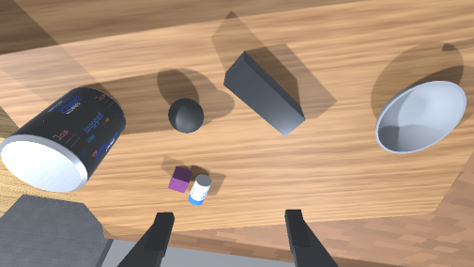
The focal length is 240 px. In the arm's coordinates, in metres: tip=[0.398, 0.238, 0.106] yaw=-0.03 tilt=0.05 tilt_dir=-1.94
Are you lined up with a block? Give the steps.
Block: pixel (263, 94)
Where the gripper would land: (238, 84)
Error right in the picture ≈ 0.029 m
Error up in the picture ≈ 0.003 m
Picture right, in the arm's axes = (cos(yaw), sin(yaw)) = (cos(-0.03), sin(-0.03)) = (1.000, -0.030)
Picture up, in the arm's axes = (-sin(yaw), cos(yaw)) = (0.030, 1.000)
Move = error right × picture right + error up × picture up = 0.029 × (1.000, -0.030) + 0.003 × (0.030, 1.000) = (0.029, 0.002) m
Target = tip + move = (0.398, 0.238) + (0.029, 0.002) = (0.427, 0.240) m
Length of the move = √(0.029² + 0.002²) = 0.029 m
Lined up (within 0.02 m)? 0.029 ≥ 0.02, so no
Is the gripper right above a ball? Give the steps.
Ball: pixel (186, 116)
Where the gripper would land: (238, 84)
Error right in the picture ≈ -0.059 m
Error up in the picture ≈ -0.022 m
Picture right, in the arm's axes = (cos(yaw), sin(yaw)) = (cos(-0.03), sin(-0.03)) = (1.000, -0.030)
Picture up, in the arm's axes = (-sin(yaw), cos(yaw)) = (0.030, 1.000)
Move = error right × picture right + error up × picture up = -0.059 × (1.000, -0.030) + (-0.022) × (0.030, 1.000) = (-0.060, -0.020) m
Target = tip + move = (0.398, 0.238) + (-0.060, -0.020) = (0.338, 0.218) m
Length of the move = √((-0.060)² + (-0.020)²) = 0.063 m
Lined up (within 0.02 m)? 0.063 ≥ 0.02, so no
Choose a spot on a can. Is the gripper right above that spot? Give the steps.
Can: pixel (65, 141)
Where the gripper would land: (238, 84)
Error right in the picture ≈ -0.160 m
Error up in the picture ≈ -0.014 m
Picture right, in the arm's axes = (cos(yaw), sin(yaw)) = (cos(-0.03), sin(-0.03)) = (1.000, -0.030)
Picture up, in the arm's axes = (-sin(yaw), cos(yaw)) = (0.030, 1.000)
Move = error right × picture right + error up × picture up = -0.160 × (1.000, -0.030) + (-0.014) × (0.030, 1.000) = (-0.160, -0.009) m
Target = tip + move = (0.398, 0.238) + (-0.160, -0.009) = (0.238, 0.229) m
Length of the move = √((-0.160)² + (-0.009)²) = 0.160 m
Lined up (within 0.02 m)? 0.160 ≥ 0.02, so no
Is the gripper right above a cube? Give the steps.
Cube: pixel (180, 180)
Where the gripper would land: (238, 84)
Error right in the picture ≈ -0.091 m
Error up in the picture ≈ -0.139 m
Picture right, in the arm's axes = (cos(yaw), sin(yaw)) = (cos(-0.03), sin(-0.03)) = (1.000, -0.030)
Picture up, in the arm's axes = (-sin(yaw), cos(yaw)) = (0.030, 1.000)
Move = error right × picture right + error up × picture up = -0.091 × (1.000, -0.030) + (-0.139) × (0.030, 1.000) = (-0.095, -0.136) m
Target = tip + move = (0.398, 0.238) + (-0.095, -0.136) = (0.303, 0.102) m
Length of the move = √((-0.095)² + (-0.136)²) = 0.166 m
Lined up (within 0.02 m)? 0.166 ≥ 0.02, so no
